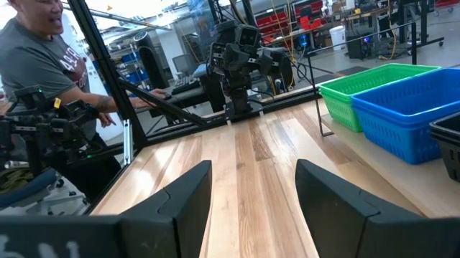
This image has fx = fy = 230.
the black basket seen at <444, 126> distance (gripper tips): 26.1 centimetres
the green basket seen at <348, 88> lateral side: right
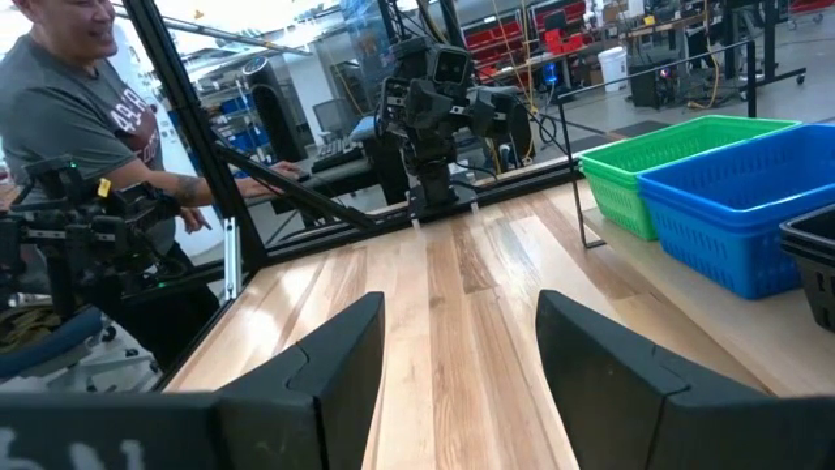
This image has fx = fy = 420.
the green basket seen at <636, 156> distance (gripper tips): 43.3 centimetres
the black basket seen at <806, 230> lateral side: right
